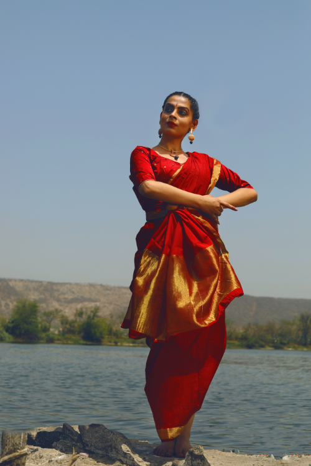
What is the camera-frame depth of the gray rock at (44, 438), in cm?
360.9
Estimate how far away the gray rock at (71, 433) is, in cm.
354.5
